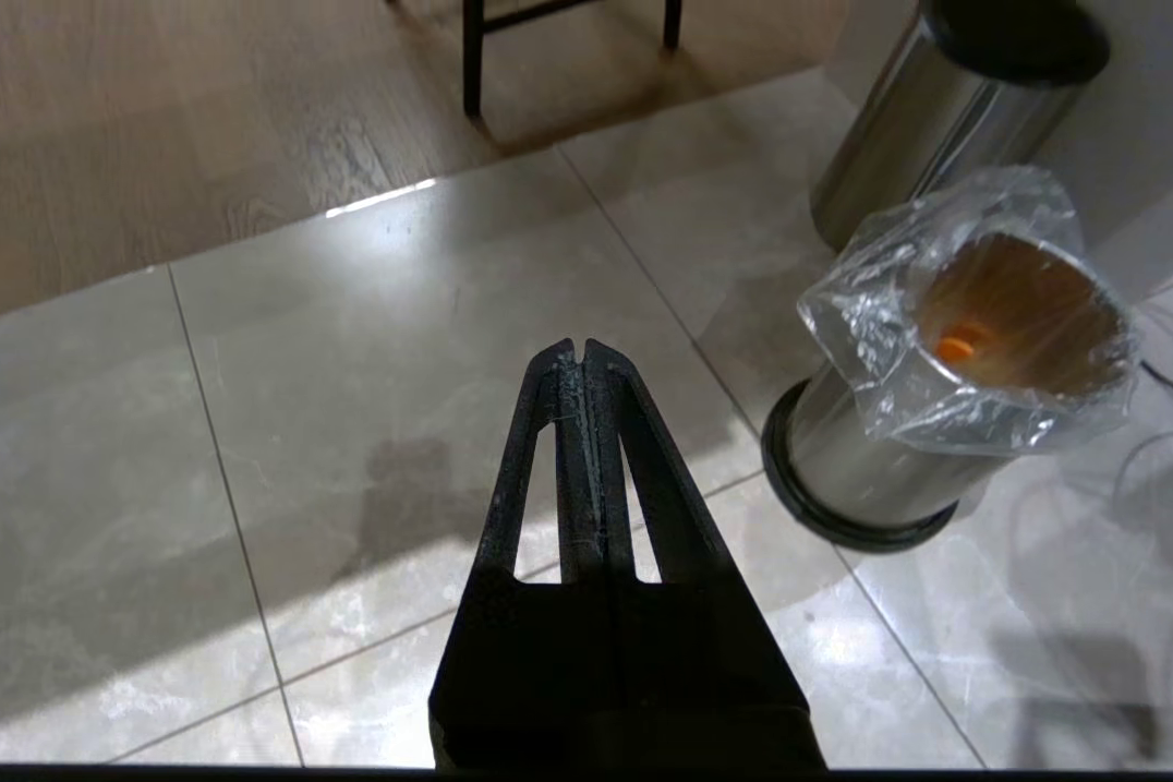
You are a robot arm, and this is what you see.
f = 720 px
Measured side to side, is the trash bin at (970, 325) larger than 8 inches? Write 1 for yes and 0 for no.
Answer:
1
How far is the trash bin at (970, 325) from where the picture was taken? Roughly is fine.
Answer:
29 inches
